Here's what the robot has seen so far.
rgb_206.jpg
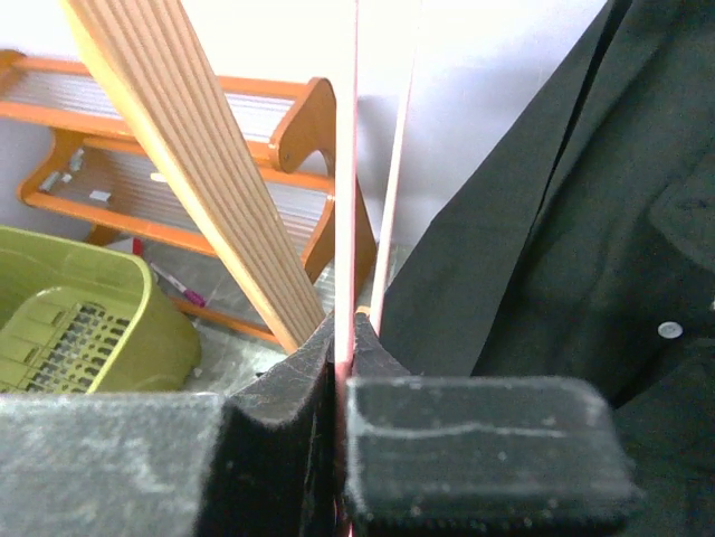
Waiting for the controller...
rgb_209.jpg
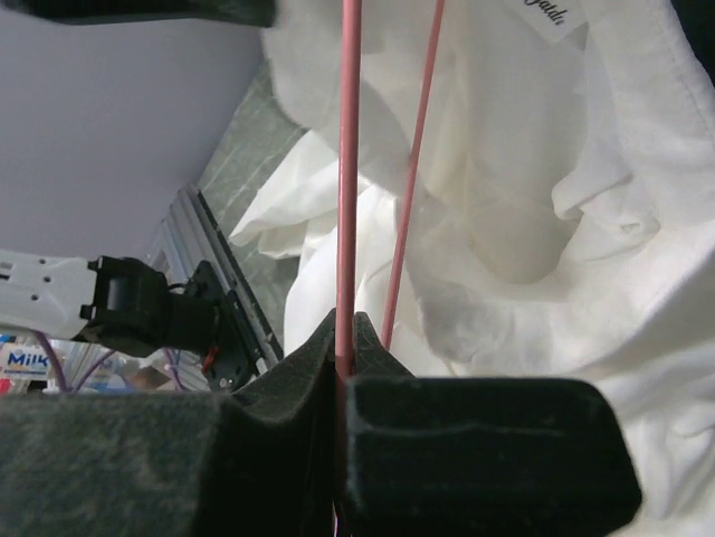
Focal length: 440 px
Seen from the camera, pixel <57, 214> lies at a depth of 64.7 cm.
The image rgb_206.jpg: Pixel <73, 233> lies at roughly 77.5 cm from the camera.
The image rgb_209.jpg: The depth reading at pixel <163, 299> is 45.5 cm.
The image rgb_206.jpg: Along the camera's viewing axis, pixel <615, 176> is 23.8 cm out.
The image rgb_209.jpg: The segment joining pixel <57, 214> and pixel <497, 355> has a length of 70.0 cm.
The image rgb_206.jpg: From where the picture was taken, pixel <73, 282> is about 68.0 cm away.
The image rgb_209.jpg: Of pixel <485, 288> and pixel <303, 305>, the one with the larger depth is pixel <303, 305>.
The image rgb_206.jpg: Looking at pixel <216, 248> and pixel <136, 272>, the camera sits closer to pixel <216, 248>.
